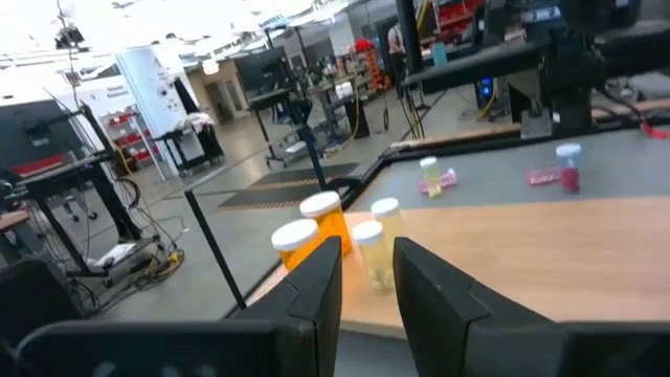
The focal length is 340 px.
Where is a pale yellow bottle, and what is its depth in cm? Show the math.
Pixel: (429, 162)
Edge pixels: (427, 157), (438, 195)
Size in pixels = √((438 − 427)² + (195 − 157)²) = 40 px
Physical size ≈ 6.8 cm
Distance from the camera = focal length × physical size / size in pixels = 340 × 6.8 / 40 = 57.8 cm
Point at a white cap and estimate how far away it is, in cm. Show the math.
Pixel: (296, 234)
Edge pixels: (273, 245), (316, 224)
Size in pixels = √((316 − 273)² + (245 − 224)²) = 48 px
Physical size ≈ 5.0 cm
Distance from the camera = focal length × physical size / size in pixels = 340 × 5.0 / 48 = 35.4 cm
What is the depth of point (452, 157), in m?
0.696
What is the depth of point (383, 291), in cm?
32.5
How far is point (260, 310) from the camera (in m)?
0.062
